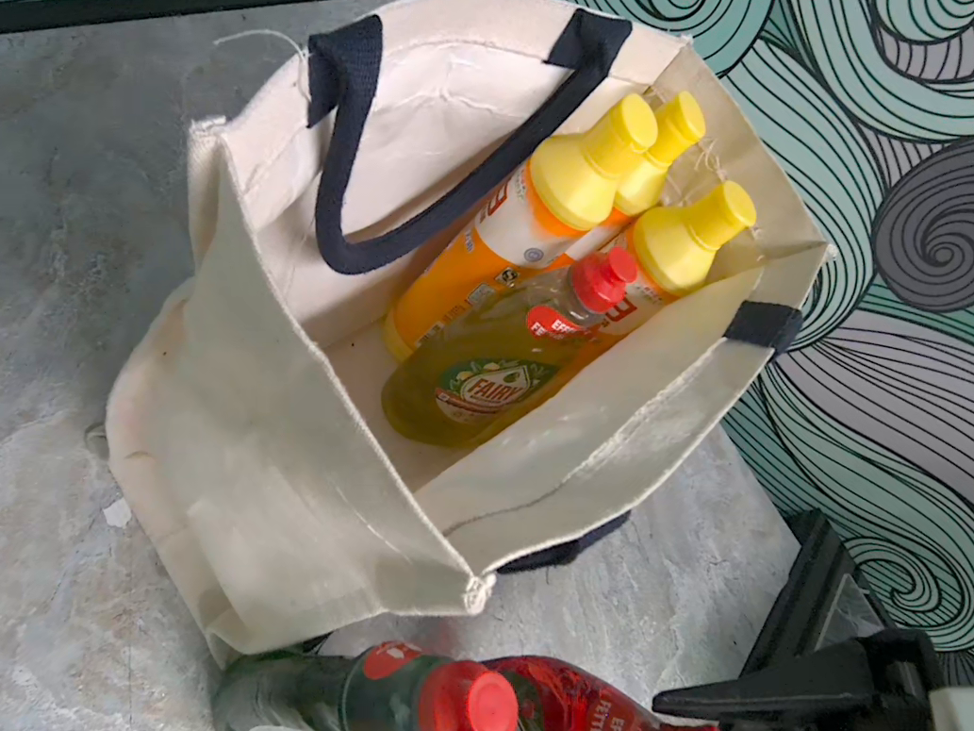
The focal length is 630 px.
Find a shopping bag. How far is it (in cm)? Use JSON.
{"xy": [256, 422], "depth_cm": 21.5}
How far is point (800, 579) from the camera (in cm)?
66.4
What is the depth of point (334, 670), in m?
0.257
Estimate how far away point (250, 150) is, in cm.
20.1
